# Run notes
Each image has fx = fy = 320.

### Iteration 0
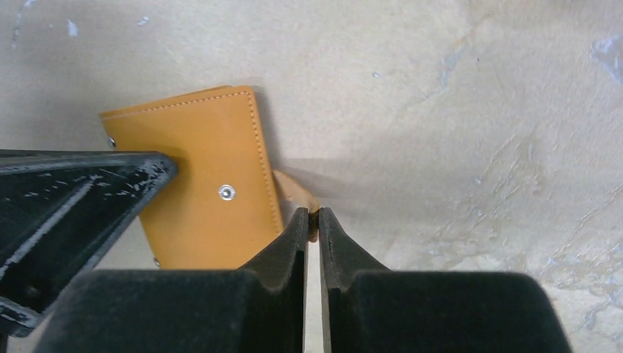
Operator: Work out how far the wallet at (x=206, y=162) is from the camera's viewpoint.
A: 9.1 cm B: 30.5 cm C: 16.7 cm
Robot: C
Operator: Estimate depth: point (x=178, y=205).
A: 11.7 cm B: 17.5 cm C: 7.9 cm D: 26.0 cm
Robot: B

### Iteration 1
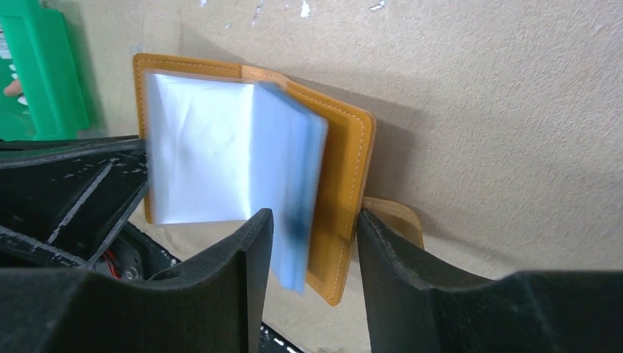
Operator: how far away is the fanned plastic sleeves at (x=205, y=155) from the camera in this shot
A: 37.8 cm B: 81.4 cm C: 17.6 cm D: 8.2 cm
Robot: C
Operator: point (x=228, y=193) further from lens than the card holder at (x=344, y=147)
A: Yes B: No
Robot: A

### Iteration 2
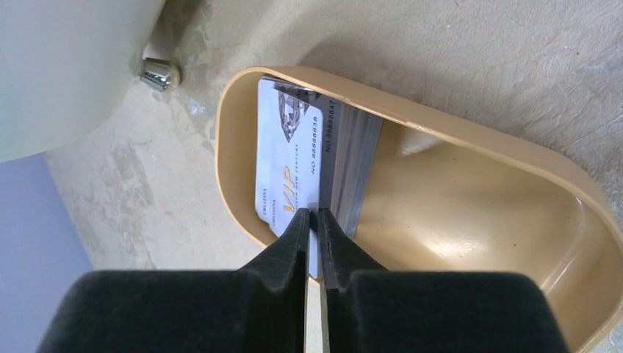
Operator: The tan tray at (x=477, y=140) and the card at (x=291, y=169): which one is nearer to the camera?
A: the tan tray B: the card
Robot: A
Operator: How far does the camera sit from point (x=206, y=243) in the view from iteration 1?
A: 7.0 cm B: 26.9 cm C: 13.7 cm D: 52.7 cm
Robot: B
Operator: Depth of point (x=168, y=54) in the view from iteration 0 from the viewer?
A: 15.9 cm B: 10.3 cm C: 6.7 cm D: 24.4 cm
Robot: A
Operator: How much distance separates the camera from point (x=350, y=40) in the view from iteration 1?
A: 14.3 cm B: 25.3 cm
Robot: A
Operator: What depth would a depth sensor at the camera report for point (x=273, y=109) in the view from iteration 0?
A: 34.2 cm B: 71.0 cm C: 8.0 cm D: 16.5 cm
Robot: D
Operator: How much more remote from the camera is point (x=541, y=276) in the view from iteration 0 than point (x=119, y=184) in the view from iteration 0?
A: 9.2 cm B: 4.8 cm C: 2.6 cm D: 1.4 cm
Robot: B
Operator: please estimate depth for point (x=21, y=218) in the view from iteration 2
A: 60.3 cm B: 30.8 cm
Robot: A
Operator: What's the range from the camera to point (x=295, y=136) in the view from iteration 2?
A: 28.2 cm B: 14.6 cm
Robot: B
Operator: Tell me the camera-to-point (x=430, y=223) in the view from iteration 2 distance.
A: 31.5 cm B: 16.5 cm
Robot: B
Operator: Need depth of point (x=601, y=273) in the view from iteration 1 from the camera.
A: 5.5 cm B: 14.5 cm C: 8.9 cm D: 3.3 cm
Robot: D
